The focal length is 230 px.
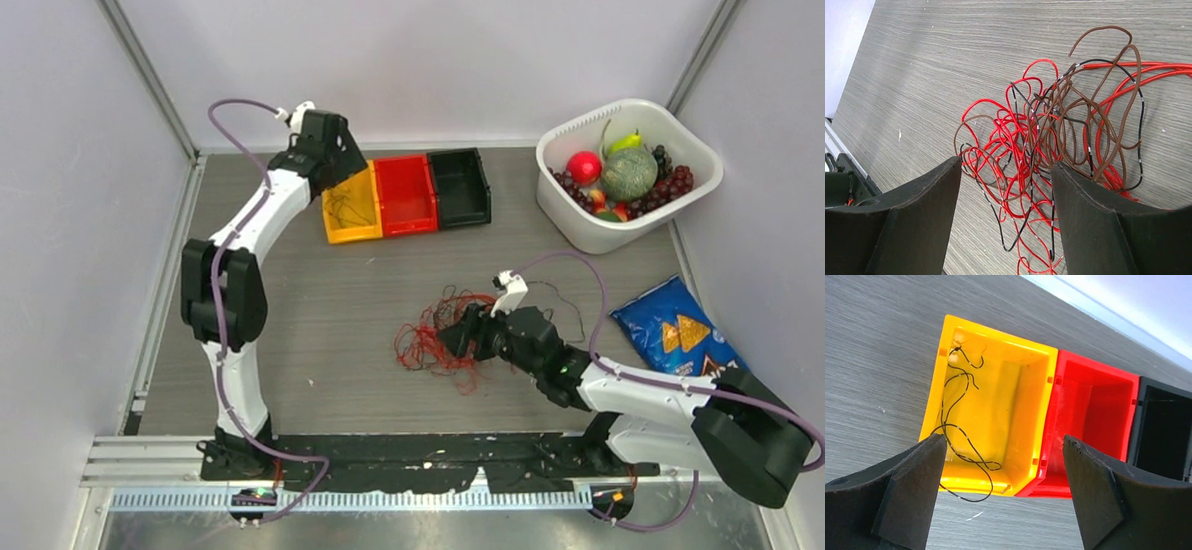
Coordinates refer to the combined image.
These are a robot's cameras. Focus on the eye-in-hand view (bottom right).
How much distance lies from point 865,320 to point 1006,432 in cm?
20.9

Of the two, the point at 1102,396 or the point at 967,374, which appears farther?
the point at 1102,396

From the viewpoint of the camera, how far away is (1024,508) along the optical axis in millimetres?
319

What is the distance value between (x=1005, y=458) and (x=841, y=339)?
23.3cm

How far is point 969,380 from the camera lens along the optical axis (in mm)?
284

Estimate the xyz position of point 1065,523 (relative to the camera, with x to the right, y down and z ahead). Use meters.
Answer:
(0.086, 0.169, 0.343)

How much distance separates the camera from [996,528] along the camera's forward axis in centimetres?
30.7

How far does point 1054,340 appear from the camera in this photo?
0.326 m

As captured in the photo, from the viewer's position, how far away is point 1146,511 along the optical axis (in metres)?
0.061

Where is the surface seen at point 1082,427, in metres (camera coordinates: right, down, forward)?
(0.112, 0.021, 0.343)

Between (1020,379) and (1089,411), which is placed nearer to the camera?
(1020,379)

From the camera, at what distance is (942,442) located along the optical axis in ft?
0.462

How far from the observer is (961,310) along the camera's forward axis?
0.921ft

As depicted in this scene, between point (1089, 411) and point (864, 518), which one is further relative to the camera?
point (1089, 411)

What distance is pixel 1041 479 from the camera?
0.783 ft

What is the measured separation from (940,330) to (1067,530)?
1.111 feet

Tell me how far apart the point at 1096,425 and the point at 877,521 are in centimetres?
30.2

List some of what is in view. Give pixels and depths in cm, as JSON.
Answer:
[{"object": "yellow bin", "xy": [996, 337], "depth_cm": 21.9}]
